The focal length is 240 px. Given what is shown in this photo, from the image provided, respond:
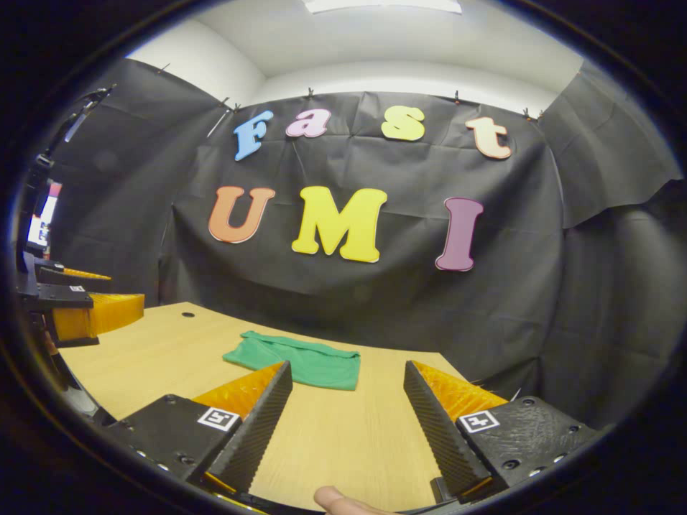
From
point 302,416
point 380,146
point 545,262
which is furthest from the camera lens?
point 380,146

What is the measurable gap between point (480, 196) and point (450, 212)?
0.534ft

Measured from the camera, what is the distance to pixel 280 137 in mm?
1017

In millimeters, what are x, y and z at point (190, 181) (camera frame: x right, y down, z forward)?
(-857, -487, 1004)

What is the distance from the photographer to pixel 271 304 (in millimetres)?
895

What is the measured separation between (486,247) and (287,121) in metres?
1.208

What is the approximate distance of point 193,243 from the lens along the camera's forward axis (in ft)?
3.132

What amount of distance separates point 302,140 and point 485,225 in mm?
925

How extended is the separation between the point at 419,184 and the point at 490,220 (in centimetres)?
32.5

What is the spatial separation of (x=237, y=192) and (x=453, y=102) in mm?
1253

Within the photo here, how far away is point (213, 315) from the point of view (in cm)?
83.4

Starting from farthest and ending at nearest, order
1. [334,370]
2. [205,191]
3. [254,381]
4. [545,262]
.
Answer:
[205,191]
[545,262]
[334,370]
[254,381]

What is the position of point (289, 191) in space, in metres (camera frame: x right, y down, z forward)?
(-0.235, -0.329, 0.952)

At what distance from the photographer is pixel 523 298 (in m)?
0.654

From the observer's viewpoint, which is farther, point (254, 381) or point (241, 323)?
point (241, 323)

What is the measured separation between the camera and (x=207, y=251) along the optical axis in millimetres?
940

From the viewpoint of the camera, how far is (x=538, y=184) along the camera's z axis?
0.695 m

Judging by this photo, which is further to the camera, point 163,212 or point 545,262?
point 163,212

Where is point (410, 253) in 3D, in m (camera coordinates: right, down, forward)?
(0.240, -0.015, 0.798)

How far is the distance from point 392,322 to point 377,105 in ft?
3.833

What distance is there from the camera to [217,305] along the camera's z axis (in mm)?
934

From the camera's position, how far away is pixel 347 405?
0.419 m

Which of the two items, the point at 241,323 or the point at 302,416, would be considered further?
the point at 241,323
